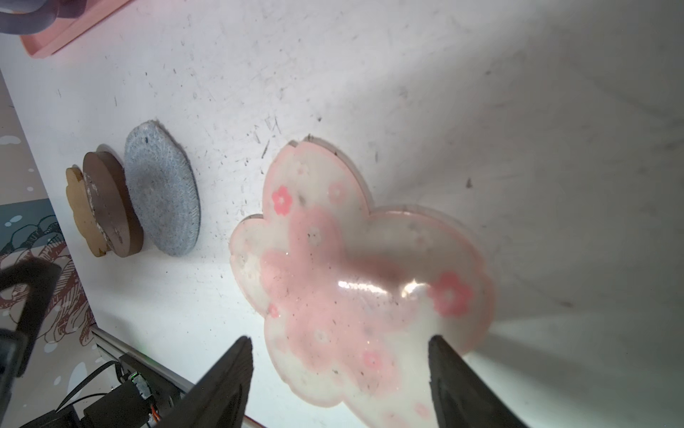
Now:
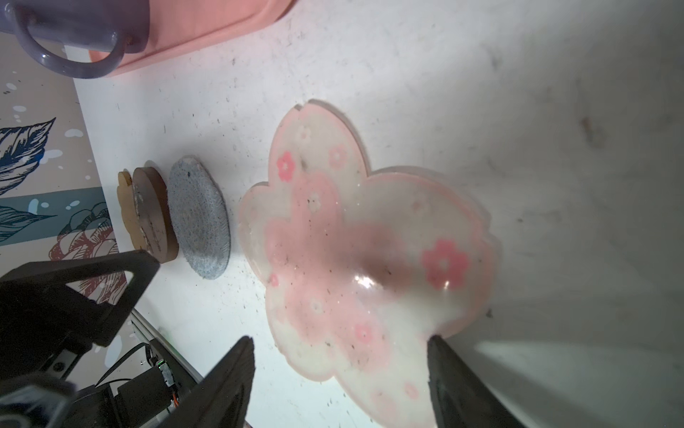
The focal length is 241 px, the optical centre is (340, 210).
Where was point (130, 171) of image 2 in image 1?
[80, 164]
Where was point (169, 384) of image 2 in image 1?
[145, 396]
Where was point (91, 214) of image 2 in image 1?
[38, 229]
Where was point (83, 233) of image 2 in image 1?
[29, 252]
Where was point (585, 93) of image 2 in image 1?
out of view
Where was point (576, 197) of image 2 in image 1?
[532, 28]
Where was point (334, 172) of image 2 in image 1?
moved
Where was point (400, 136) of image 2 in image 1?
[364, 22]
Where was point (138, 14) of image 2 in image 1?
out of view
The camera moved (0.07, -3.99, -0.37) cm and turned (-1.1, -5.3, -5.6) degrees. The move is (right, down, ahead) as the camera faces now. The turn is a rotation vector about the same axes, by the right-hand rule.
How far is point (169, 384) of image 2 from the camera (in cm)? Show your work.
In image 1: (145, 396)
Lens distortion: small, but non-square pixels can throw off triangulation
Depth ≈ 36.7 cm
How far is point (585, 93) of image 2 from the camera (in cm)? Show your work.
In image 1: out of view, so can't triangulate
Depth ≈ 6.0 cm
